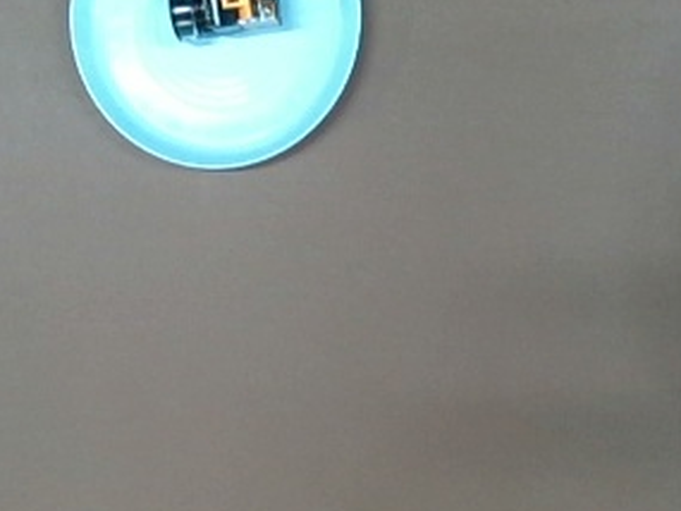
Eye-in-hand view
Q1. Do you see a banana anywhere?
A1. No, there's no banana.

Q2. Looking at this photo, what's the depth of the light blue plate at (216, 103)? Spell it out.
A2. Sixty-one centimetres.

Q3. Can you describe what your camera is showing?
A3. A light blue plate holding a small black, orange and silver object sits at the top of a plain grey-brown surface, with the rest of the surface empty.

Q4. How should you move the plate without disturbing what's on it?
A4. Grip it firmly by the rim and keep it level while moving slowly, so the item on it doesn't slide off.

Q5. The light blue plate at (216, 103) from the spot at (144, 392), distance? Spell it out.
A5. Twenty centimetres.

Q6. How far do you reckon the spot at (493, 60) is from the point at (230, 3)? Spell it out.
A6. Seventeen centimetres.

